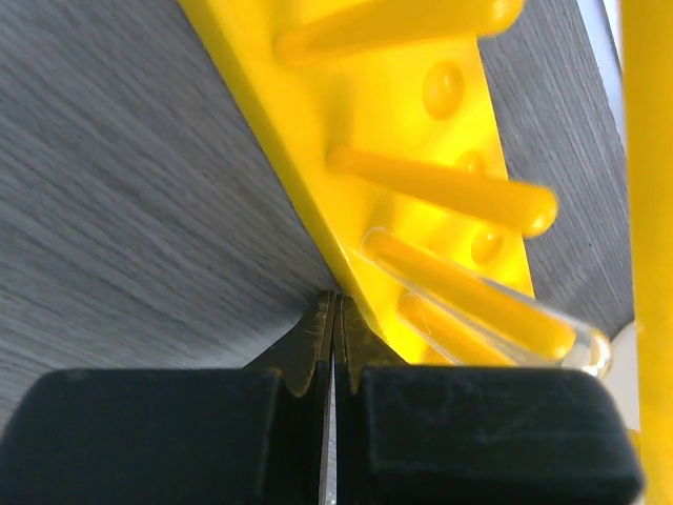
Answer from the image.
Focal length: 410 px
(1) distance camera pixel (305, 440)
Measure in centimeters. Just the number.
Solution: 5.7
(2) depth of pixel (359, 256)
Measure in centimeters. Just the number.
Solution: 13.0
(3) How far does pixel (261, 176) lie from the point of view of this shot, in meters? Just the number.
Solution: 0.121
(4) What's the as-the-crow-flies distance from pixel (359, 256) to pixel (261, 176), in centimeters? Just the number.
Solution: 3.9
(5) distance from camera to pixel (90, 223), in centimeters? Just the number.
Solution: 10.5
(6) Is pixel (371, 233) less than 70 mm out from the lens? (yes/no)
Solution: No
